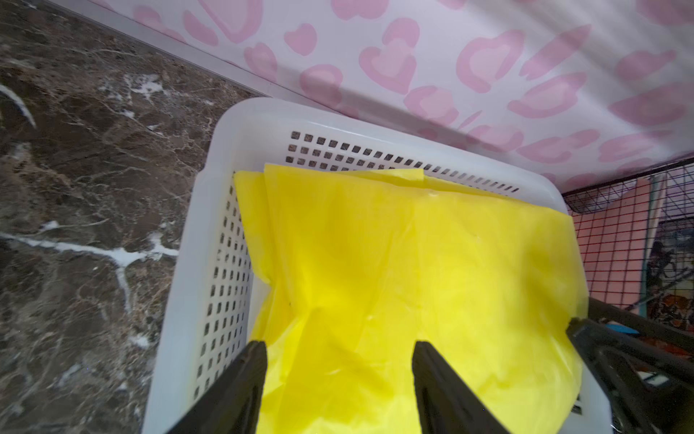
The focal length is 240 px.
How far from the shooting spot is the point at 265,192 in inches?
6.19

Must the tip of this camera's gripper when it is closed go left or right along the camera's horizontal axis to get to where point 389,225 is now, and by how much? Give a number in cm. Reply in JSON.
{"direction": "right", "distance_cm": 3.1}

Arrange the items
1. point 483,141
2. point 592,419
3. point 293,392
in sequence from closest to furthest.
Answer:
point 293,392 → point 592,419 → point 483,141

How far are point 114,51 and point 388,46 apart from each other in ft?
0.88

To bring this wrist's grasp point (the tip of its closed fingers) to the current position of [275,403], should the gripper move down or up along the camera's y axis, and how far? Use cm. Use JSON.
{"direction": "down", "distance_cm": 4.2}

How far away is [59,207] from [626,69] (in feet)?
1.64

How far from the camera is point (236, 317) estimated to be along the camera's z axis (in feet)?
0.61

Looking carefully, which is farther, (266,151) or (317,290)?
(266,151)

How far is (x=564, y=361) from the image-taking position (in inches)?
7.12

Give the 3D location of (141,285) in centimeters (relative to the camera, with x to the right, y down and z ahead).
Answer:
(-16.9, 5.6, 20.6)

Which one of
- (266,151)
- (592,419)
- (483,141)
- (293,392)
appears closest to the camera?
(293,392)

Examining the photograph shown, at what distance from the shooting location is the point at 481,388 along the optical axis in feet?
0.52

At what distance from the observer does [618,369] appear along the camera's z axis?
0.530ft

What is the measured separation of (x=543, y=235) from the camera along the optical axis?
0.20 meters

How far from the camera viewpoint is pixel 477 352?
0.528ft

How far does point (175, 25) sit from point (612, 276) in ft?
1.84

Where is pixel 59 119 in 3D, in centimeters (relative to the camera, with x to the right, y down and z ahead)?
(-24.6, -7.9, 21.1)

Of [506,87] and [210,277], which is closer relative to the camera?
[210,277]

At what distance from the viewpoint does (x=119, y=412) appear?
18.4 centimetres

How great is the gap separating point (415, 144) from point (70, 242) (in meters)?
0.29

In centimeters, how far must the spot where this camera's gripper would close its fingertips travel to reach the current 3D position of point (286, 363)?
5.4

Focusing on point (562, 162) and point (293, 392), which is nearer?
point (293, 392)

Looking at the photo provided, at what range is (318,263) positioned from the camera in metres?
0.15

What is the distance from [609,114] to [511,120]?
8.8 cm

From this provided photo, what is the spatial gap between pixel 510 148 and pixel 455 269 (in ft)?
0.81

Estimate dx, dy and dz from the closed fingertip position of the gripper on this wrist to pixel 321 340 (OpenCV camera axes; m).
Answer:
(-0.011, 0.016, 0.043)

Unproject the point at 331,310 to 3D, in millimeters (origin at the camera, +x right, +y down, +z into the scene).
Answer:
(-5, 52, 142)
